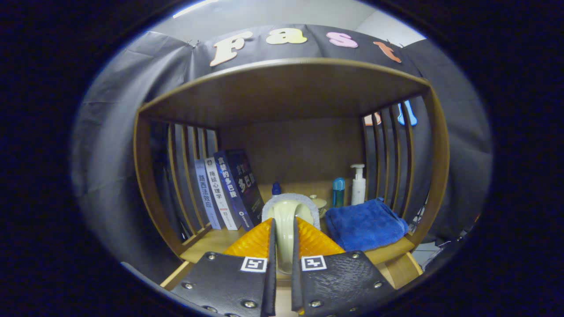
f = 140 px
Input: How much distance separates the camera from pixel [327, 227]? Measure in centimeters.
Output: 35.9 centimeters.
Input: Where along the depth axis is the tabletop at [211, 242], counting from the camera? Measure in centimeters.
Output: 30.2 centimeters.
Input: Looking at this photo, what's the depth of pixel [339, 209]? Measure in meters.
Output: 0.357 meters.
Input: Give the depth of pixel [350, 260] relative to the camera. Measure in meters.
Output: 0.054 meters.
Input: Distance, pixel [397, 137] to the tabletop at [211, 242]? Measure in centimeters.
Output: 57.2 centimeters.
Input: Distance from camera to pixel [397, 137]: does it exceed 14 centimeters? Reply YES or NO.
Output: YES.
